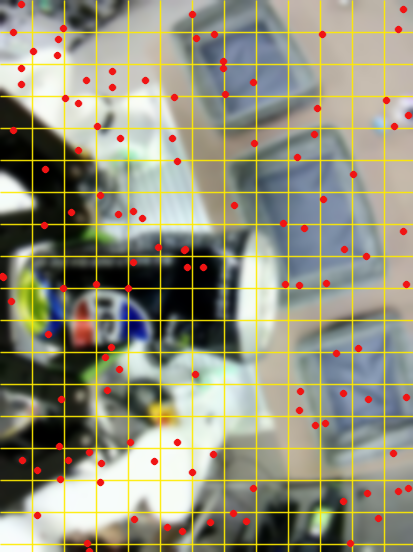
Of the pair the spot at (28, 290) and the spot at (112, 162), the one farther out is the spot at (112, 162).
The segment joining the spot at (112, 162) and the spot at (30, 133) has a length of 809 mm.
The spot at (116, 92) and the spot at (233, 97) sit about 1467 mm from each other.
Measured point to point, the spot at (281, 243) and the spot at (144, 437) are 462 mm apart.
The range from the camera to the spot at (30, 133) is 81 mm.
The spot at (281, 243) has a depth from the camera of 592 mm.
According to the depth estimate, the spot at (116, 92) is 1658 mm from the camera.
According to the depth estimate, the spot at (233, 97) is 570 mm from the camera.
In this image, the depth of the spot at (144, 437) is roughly 550 mm.
